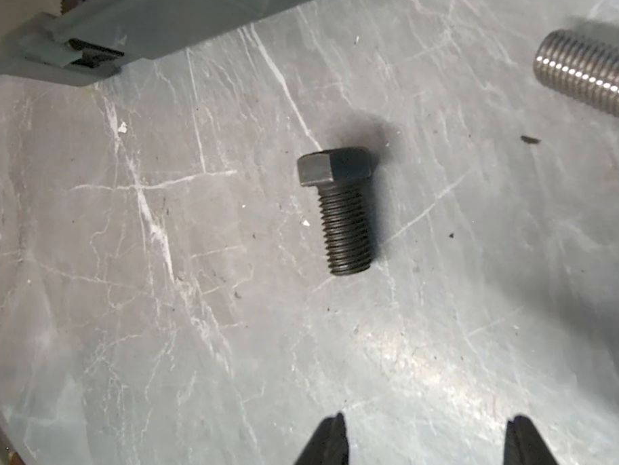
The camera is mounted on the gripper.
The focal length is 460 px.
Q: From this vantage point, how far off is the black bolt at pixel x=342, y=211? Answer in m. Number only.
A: 0.156
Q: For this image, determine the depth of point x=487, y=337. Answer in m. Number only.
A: 0.139
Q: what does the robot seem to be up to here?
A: it looks like it's getting ready to pick up a bolt from the surface.
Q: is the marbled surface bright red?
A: no, it's grey
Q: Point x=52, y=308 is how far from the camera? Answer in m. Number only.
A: 0.321
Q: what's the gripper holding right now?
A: it isn't holding anything, its jaws look open and empty.
